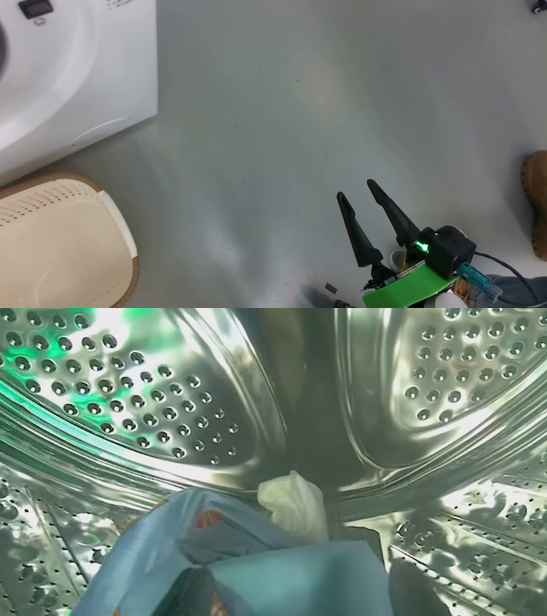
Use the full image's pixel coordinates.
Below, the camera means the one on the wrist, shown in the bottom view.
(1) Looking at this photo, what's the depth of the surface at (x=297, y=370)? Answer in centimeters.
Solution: 29.5 centimeters.
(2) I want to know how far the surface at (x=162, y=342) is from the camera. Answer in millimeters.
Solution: 298 millimeters.
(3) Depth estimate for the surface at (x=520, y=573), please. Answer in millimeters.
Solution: 254 millimeters.
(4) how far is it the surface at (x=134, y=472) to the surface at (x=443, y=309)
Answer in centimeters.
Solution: 24.2 centimeters.
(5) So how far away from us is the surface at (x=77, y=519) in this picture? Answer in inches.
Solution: 12.7 inches.
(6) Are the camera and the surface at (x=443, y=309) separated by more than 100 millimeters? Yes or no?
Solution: Yes.
